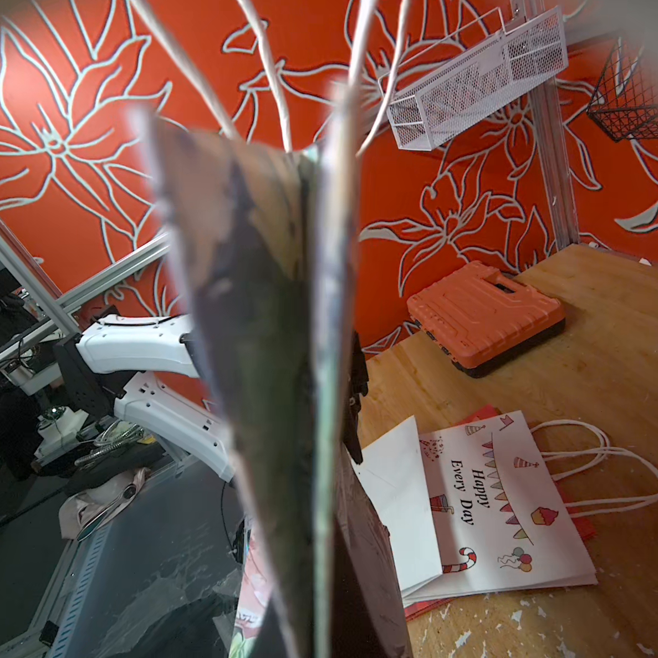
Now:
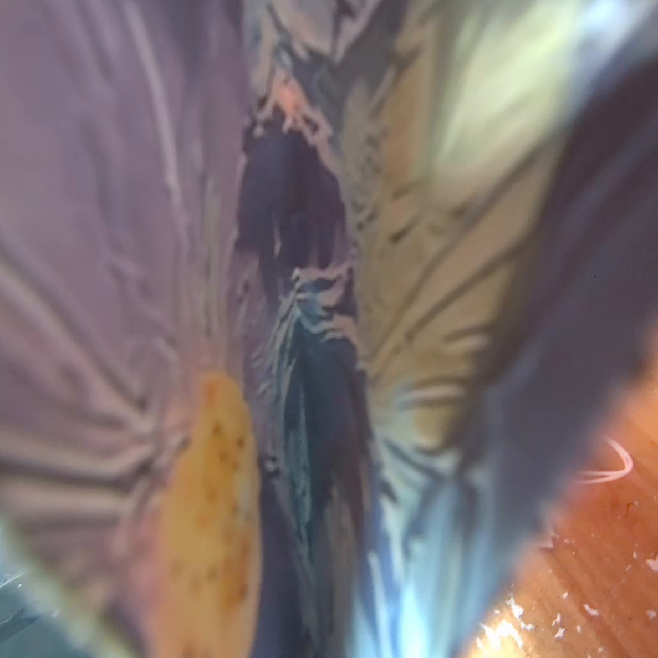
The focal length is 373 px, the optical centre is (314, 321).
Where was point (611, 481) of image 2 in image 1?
[651, 504]
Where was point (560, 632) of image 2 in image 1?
out of view
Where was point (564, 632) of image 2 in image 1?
out of view
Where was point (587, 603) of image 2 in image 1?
[641, 642]
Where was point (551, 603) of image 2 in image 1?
[603, 645]
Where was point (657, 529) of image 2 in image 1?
out of view
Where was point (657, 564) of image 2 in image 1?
out of view
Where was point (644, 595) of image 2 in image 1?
out of view
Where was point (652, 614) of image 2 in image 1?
out of view
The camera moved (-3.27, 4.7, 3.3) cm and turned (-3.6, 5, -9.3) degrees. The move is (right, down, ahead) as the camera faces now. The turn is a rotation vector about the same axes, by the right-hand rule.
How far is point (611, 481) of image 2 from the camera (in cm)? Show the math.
Match in image 1: (651, 504)
Lens distortion: small, but non-square pixels can throw off triangulation
Depth ≈ 41.1 cm
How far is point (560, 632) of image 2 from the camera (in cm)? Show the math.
Match in image 1: out of view, so can't triangulate
Depth ≈ 32.4 cm
